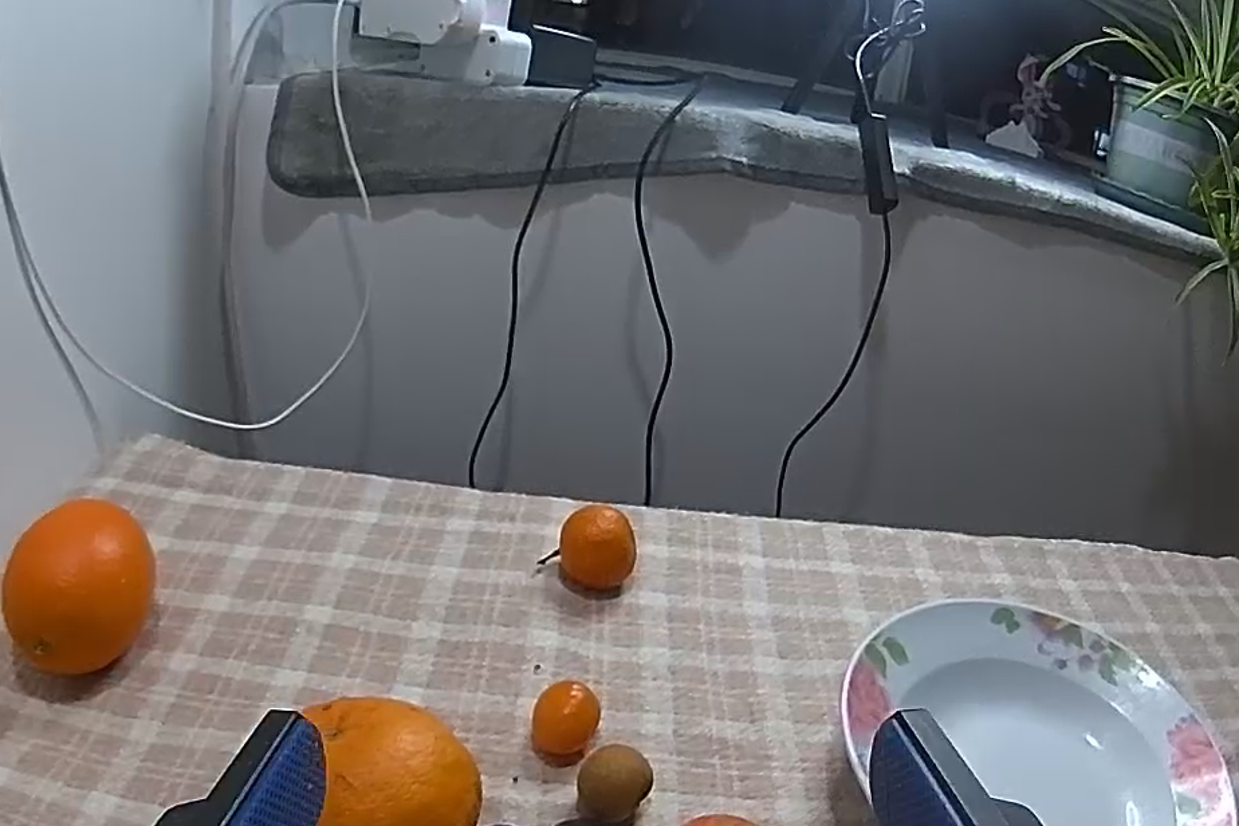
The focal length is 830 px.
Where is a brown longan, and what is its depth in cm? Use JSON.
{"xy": [614, 783], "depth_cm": 26.2}
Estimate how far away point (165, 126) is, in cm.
43.1
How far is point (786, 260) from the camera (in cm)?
55.1
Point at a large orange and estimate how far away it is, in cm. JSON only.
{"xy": [392, 822], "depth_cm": 20.4}
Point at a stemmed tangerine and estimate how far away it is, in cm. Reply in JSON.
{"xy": [596, 547], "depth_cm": 36.2}
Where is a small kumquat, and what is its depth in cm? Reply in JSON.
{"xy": [566, 718], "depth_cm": 28.6}
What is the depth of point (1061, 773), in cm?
29.1
